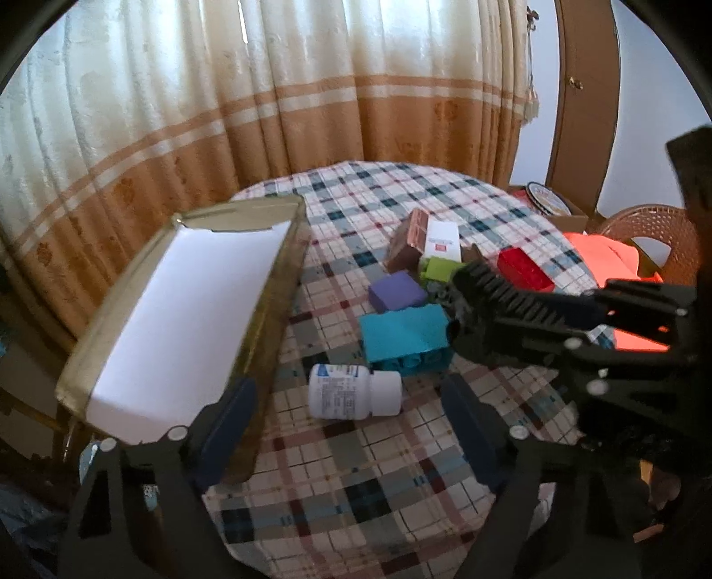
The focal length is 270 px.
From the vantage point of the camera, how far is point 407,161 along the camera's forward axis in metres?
0.74

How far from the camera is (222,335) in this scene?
21.6 centimetres

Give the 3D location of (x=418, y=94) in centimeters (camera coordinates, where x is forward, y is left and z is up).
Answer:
(57.8, -19.7, 59.1)

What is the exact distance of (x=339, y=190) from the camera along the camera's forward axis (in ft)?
1.35

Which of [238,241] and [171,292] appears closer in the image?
[171,292]

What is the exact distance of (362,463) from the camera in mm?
146

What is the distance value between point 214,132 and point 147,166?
0.762 ft

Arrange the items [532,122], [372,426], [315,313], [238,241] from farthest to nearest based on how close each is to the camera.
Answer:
[532,122], [238,241], [315,313], [372,426]

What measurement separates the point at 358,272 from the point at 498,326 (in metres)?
0.17

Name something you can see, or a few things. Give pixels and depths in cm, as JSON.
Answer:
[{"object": "pill bottle", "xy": [352, 394], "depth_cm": 15.1}]

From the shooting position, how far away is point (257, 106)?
47.3 cm

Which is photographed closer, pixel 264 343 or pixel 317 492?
pixel 317 492

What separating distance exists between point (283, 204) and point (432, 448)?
0.940 feet

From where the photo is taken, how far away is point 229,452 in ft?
0.25

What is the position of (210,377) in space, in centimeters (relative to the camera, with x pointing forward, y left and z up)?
(18.7, 10.7, -5.6)

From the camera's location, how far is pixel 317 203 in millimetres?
388

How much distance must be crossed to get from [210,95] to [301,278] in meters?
0.52

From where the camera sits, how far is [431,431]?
15.7 cm
